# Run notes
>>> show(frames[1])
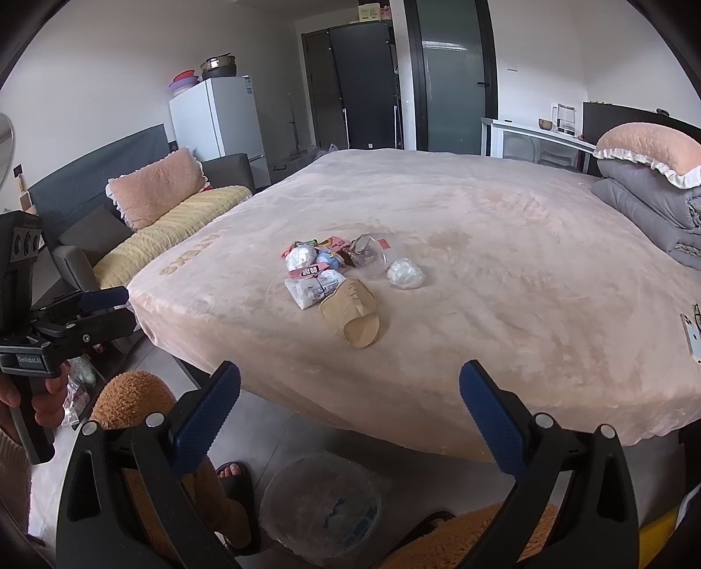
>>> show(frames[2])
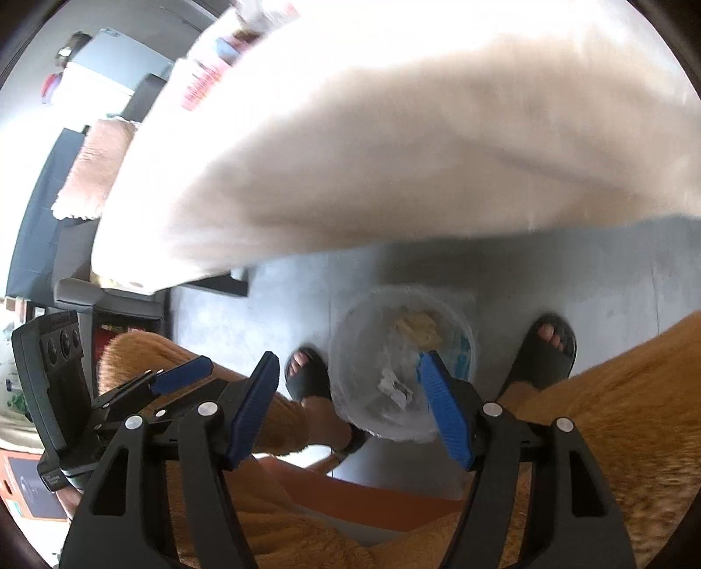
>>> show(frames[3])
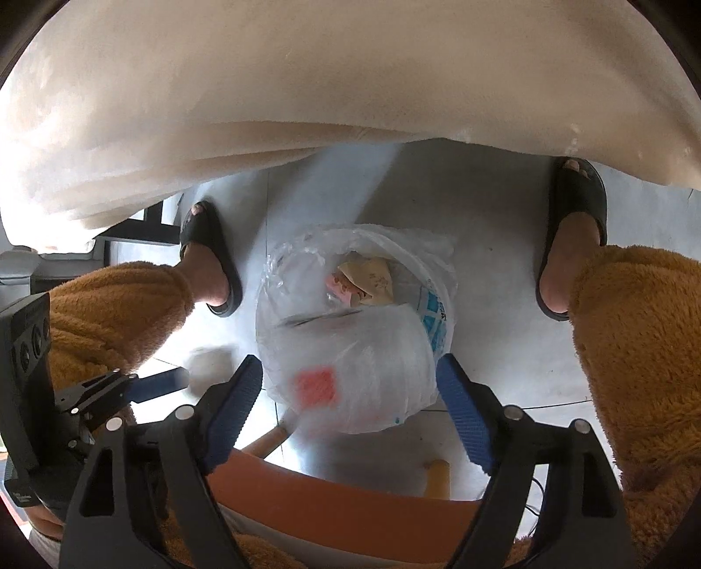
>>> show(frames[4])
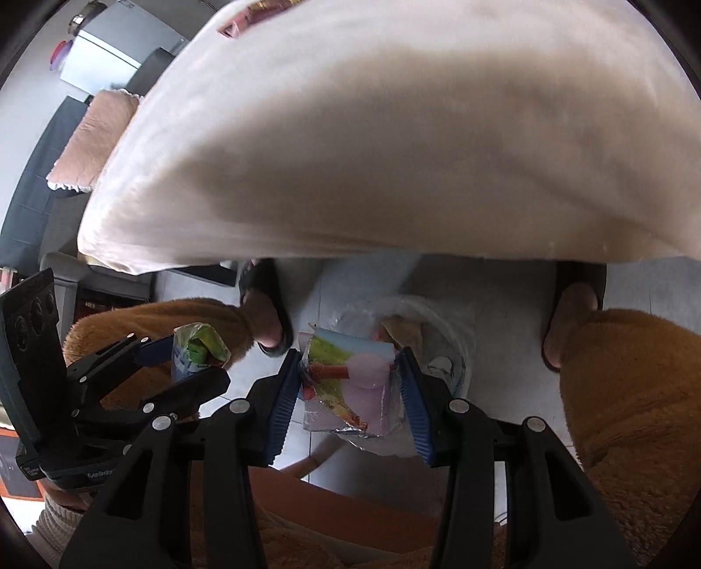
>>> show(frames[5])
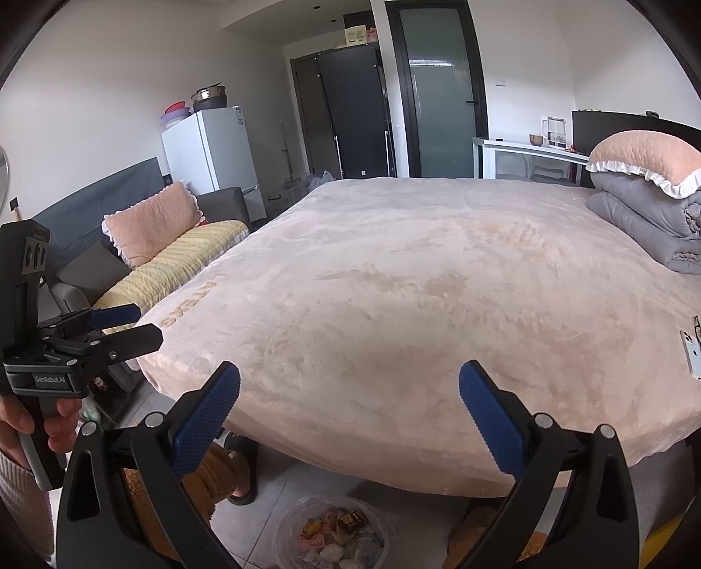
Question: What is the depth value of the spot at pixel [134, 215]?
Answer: 119cm.

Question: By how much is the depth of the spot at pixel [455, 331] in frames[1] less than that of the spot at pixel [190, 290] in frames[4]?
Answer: 54cm.

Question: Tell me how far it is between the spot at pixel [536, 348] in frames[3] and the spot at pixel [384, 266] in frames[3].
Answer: 28cm.

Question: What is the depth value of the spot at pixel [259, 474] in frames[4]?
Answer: 37cm.

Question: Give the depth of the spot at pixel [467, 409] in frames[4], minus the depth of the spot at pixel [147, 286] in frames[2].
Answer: -41cm.

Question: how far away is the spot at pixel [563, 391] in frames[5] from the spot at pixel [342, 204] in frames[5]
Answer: 101cm.

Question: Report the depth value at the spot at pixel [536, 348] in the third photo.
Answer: 35cm.

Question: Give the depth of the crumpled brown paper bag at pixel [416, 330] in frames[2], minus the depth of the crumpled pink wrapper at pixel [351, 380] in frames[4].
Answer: 39cm.

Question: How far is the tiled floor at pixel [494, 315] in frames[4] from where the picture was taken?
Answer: 45cm.

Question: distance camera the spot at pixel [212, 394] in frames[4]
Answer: 12cm.

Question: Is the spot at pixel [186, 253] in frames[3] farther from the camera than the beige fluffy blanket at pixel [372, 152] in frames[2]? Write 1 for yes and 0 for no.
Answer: 1

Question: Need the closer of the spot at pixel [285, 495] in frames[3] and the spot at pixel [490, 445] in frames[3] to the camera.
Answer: The spot at pixel [490, 445] in frames[3].

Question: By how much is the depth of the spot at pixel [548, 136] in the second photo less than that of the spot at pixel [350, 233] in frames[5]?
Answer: 70cm.

